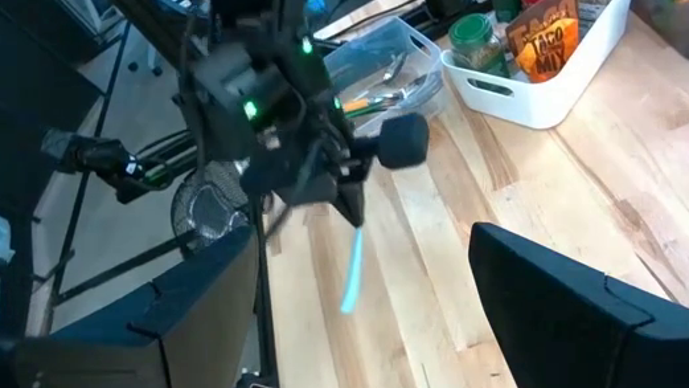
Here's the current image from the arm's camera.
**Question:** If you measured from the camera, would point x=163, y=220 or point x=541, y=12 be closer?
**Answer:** Closer: point x=541, y=12

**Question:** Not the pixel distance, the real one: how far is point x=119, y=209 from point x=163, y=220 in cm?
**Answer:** Close to 40.4 centimetres.

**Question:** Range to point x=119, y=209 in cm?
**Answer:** About 228.5 centimetres from the camera.

